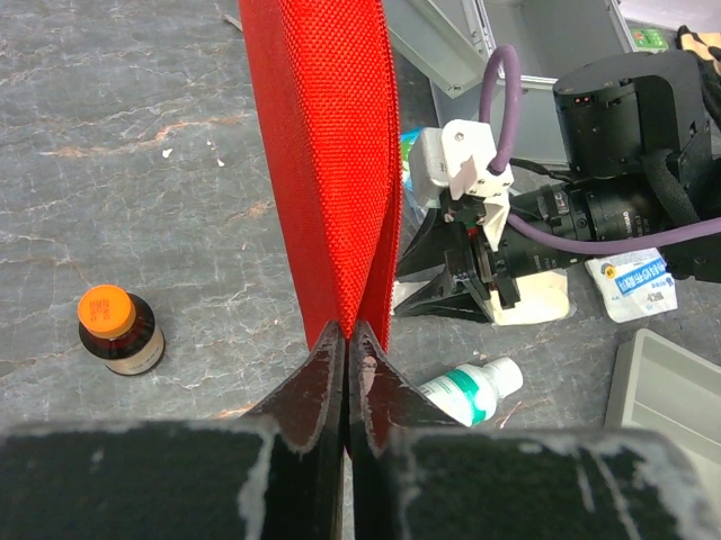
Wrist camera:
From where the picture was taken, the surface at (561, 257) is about 321 mm away.
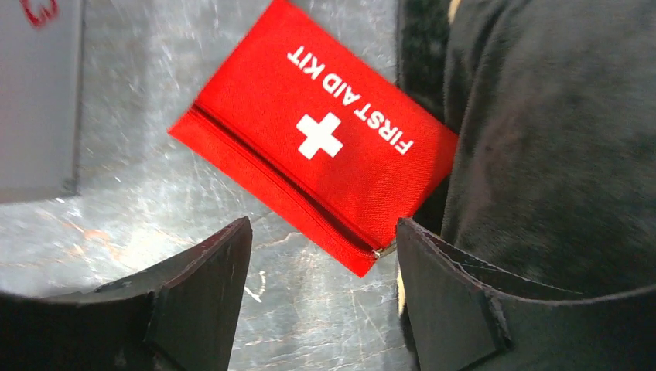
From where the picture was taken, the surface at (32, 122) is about 204 mm away.
